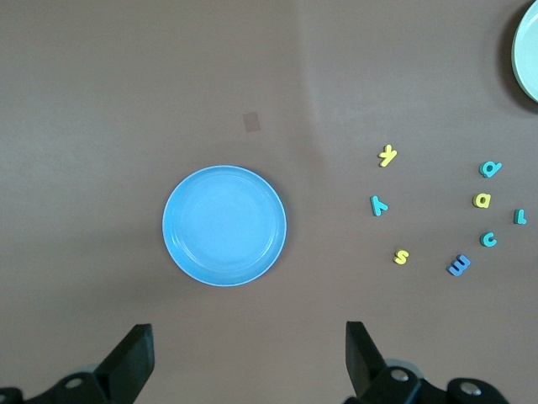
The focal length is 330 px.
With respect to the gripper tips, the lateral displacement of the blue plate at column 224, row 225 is 7.0 cm left.
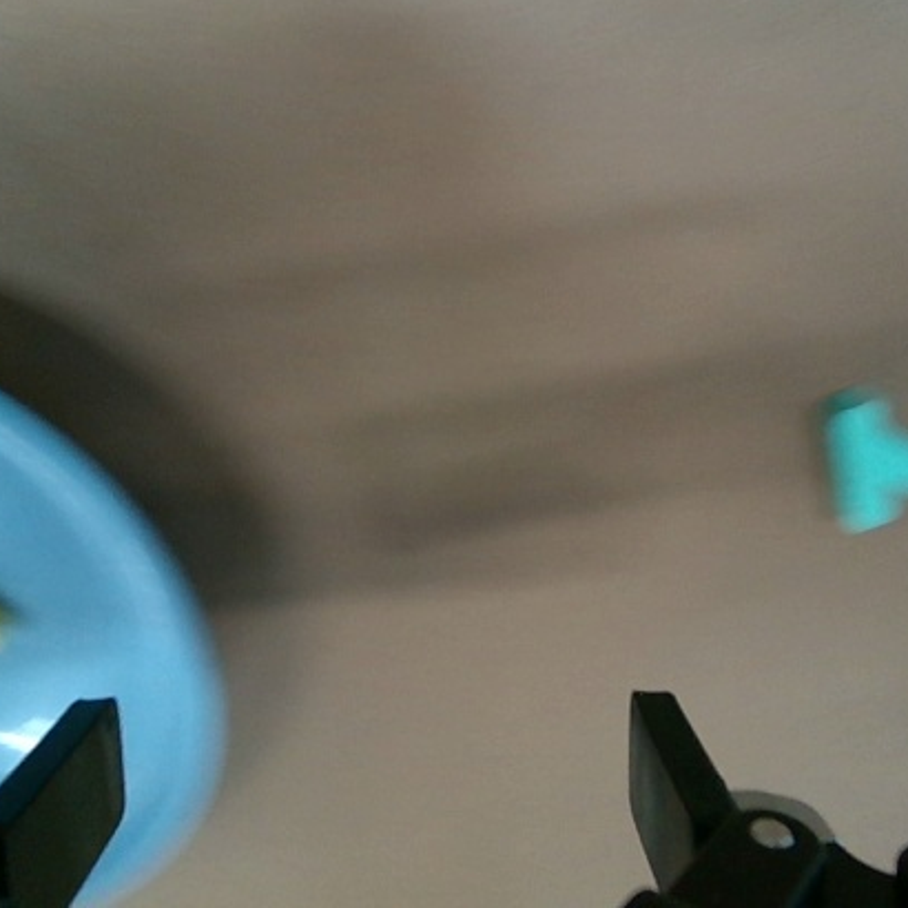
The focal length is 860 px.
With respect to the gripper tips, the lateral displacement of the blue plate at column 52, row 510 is 7.9 cm left.
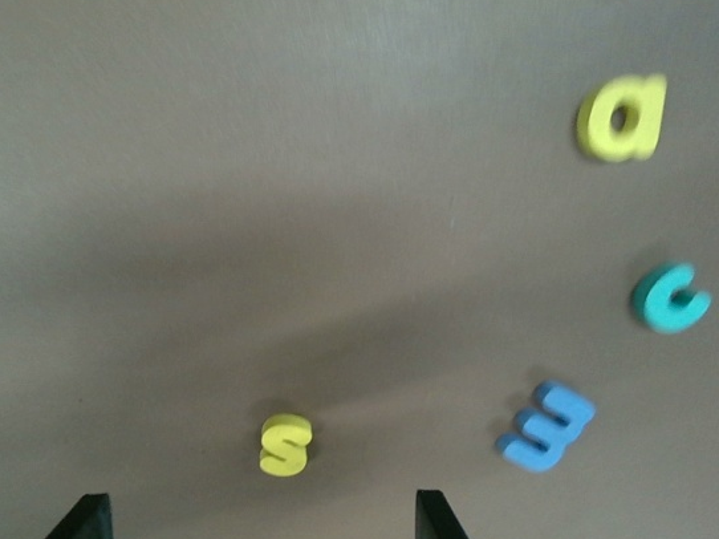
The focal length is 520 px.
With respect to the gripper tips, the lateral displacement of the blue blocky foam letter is 11.1 cm right.
